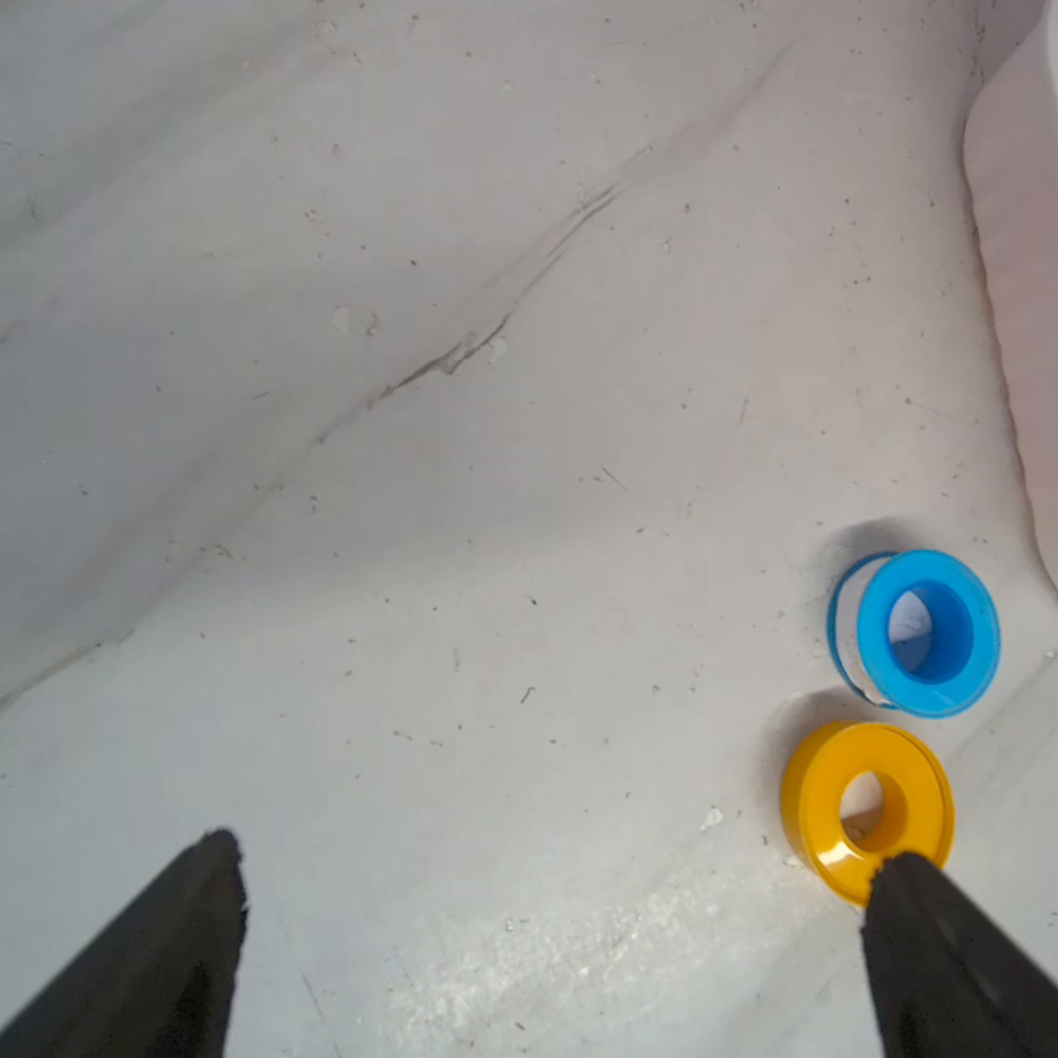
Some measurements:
**In this image, is the blue spool located at [928, 674] narrower than 24mm?**
No

**Estimate how far from the lens the blue spool located at [928, 674] is. In millimeters, please. Digits only.**
274

**How far does the camera sit from the yellow spool located at [852, 748]? In millimeters, please. Digits only.**
260

**I want to know how far the blue spool located at [928, 674] is from the yellow spool located at [852, 748]. In millimeters, please. Digits only.**
41

